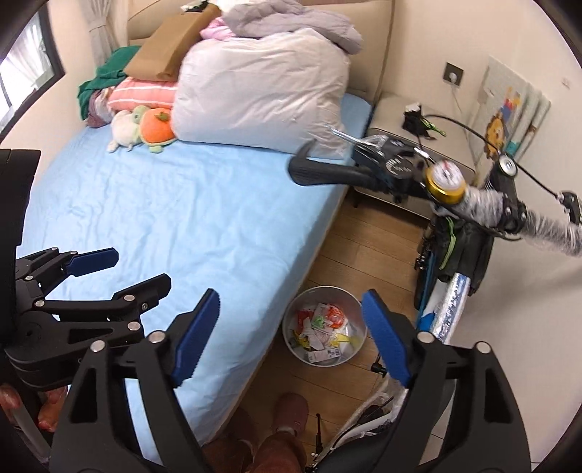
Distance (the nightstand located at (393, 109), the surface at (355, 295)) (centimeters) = 79.1
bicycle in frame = Yes.
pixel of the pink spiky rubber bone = No pink spiky rubber bone visible.
